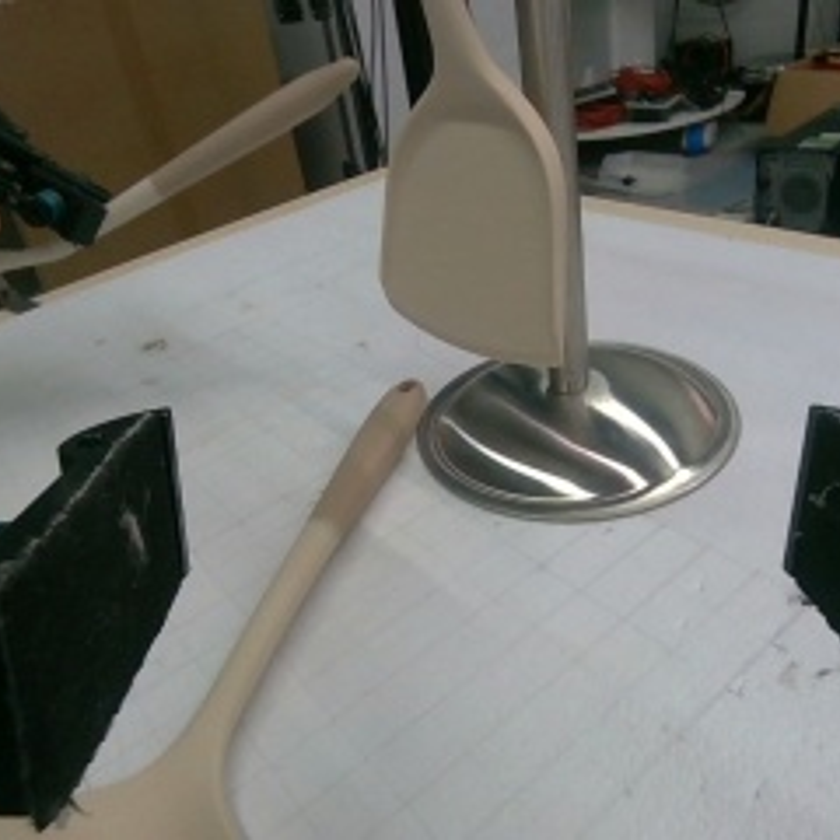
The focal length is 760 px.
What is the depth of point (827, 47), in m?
2.811
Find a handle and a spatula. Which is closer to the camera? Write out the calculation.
Handle: pixel (386, 428), depth ≈ 35.6 cm
Spatula: pixel (474, 260), depth ≈ 27.7 cm
Compare the depths: 27.7 < 35.6
Closer: spatula
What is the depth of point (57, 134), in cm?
176.8
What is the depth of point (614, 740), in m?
0.224
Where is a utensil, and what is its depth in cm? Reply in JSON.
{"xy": [173, 803], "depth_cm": 21.9}
